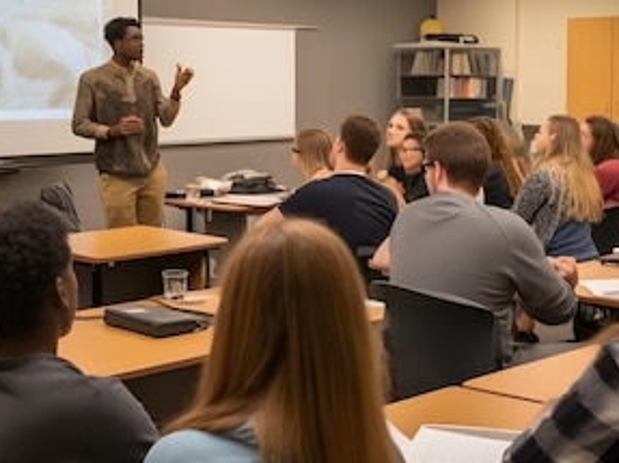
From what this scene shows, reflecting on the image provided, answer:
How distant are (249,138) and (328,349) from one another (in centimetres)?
877

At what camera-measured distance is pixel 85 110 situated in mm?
6886

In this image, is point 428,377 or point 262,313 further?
point 428,377

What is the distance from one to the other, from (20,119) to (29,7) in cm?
82

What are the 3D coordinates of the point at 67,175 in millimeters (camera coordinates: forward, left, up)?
(8886, 1885, 437)

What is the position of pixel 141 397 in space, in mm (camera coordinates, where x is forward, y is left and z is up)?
(3632, 535, -527)

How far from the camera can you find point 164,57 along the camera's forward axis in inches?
367

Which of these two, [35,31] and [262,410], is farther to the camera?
[35,31]

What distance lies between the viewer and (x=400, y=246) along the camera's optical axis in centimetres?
368

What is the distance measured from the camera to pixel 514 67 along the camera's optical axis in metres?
11.2

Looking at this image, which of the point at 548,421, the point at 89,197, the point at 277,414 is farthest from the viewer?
the point at 89,197

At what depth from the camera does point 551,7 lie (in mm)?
10908

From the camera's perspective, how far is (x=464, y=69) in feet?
36.2

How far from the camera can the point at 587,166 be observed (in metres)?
5.08

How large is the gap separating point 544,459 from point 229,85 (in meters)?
8.21

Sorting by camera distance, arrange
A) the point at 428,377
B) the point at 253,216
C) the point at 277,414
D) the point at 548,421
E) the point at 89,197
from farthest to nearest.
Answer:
the point at 89,197, the point at 253,216, the point at 428,377, the point at 548,421, the point at 277,414

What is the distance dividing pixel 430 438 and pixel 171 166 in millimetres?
7395

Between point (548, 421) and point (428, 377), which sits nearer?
point (548, 421)

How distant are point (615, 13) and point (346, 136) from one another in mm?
6564

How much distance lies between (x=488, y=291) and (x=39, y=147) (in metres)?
5.69

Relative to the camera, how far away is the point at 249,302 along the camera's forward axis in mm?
1491

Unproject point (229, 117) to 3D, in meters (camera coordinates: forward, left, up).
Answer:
(9.98, 0.70, 1.00)

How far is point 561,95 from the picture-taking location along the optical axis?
1094cm
